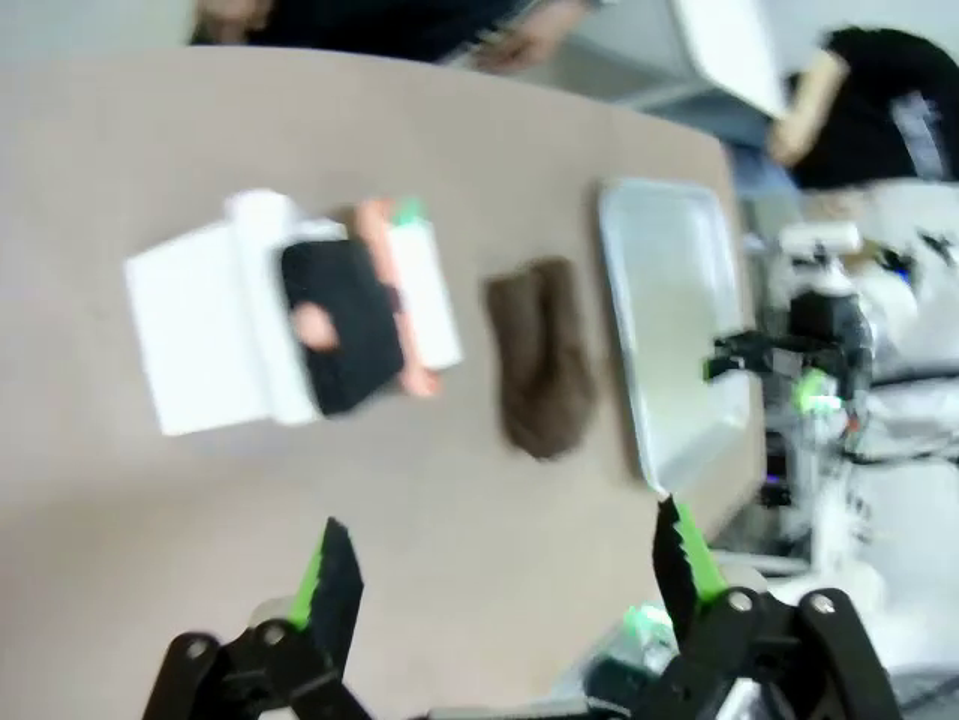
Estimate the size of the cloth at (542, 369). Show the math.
Real size ≈ 17.3 cm
Endpoints: (527, 265), (555, 458)
Apparent size = √((555 − 527)² + (458 − 265)²) = 195 px
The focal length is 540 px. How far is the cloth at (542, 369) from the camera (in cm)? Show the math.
Depth = focal length × real size / apparent size = 540 × 17.3 / 195 = 47.9 cm
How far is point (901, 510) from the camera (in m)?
2.667
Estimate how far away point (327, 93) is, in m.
0.341
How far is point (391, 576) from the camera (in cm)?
37.9
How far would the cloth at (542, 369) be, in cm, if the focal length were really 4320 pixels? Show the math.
Depth = focal length × real size / apparent size = 4320 × 17.3 / 195 = 383.3 cm
